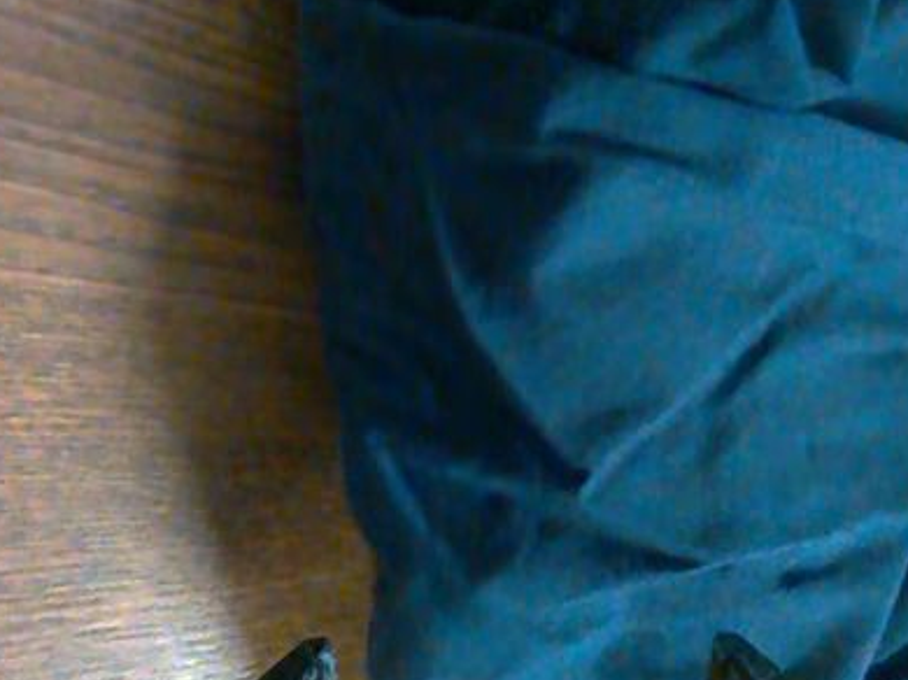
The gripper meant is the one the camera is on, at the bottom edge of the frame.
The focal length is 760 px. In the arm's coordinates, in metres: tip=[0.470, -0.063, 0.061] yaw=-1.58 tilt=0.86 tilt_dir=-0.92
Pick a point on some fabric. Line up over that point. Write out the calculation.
Fabric: at (699, 280)
Going straight down, the gripper lands at: (265, 583)
Gap right in the picture ≈ 0.057 m
Gap up in the picture ≈ 0.060 m
Picture right, in the arm's axes = (cos(yaw), sin(yaw)) = (cos(-1.58), sin(-1.58)) = (-0.009, -1.000)
Picture up, in the arm's axes = (-sin(yaw), cos(yaw)) = (1.000, -0.009)
Move = gap right × picture right + gap up × picture up = 0.057 × (-0.009, -1.000) + 0.060 × (1.000, -0.009) = (0.059, -0.058) m
Target = tip + move = (0.470, -0.063) + (0.059, -0.058) = (0.529, -0.121) m
Length of the move = √(0.059² + (-0.058)²) = 0.083 m
Lined up already (within 0.02 m)? 0.083 ≥ 0.02, so no
